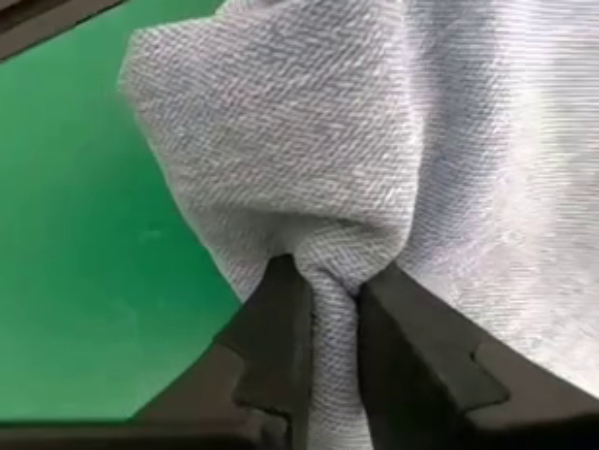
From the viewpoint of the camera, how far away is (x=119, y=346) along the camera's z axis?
178 millimetres

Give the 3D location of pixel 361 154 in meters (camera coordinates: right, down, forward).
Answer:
(0.009, -0.011, 0.096)

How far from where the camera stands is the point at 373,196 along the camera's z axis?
9.7 cm

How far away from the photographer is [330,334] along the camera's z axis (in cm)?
9.8

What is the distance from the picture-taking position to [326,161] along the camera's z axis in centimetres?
9.6

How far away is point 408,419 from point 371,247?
0.03 metres

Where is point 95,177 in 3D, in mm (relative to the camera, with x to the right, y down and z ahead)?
(-58, -14, 175)

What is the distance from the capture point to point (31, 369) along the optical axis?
0.17 meters

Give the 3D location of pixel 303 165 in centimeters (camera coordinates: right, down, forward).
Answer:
(0.0, -0.9, 9.7)

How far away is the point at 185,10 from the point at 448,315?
0.13m

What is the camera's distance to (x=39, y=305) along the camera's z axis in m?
0.17

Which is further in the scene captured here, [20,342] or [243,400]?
[20,342]

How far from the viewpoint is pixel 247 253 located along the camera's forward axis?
10.7 centimetres

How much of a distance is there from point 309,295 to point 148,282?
0.322ft

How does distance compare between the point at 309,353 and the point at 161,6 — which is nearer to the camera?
the point at 309,353

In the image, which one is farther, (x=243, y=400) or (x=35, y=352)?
(x=35, y=352)

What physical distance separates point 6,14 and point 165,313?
9.5 centimetres

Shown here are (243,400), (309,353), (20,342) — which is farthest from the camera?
(20,342)

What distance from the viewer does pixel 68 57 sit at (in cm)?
17.1

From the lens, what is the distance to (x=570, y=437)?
0.04 meters

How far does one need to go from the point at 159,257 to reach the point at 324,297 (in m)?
0.09

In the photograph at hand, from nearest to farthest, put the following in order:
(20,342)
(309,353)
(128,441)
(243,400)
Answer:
(128,441), (243,400), (309,353), (20,342)
